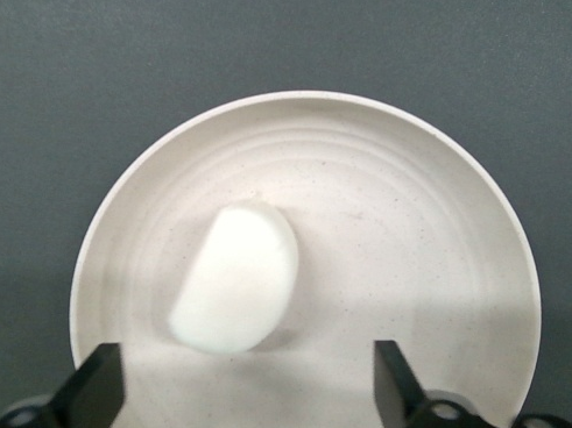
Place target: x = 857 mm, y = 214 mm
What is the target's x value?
857 mm
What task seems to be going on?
A gripper seems to be picking up or placing a smooth white object on a plate.
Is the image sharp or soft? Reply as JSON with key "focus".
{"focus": "soft"}
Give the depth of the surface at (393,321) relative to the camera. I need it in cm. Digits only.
21.3
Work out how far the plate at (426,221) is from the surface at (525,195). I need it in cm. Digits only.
4.8
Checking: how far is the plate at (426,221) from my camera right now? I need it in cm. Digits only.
20.5
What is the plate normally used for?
It is normally used for serving or holding food.
